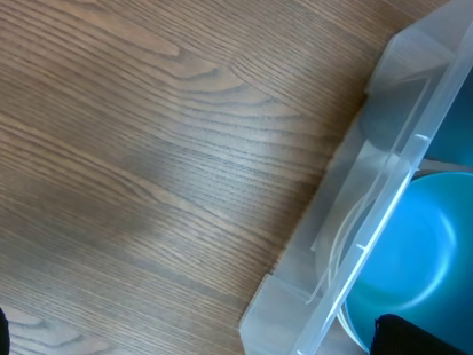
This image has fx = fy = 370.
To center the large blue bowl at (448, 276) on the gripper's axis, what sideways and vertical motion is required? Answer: 24.8 centimetres to the right / 15.6 centimetres down
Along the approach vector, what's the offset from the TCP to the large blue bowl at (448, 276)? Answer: 21.7 centimetres
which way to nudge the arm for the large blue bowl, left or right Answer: right
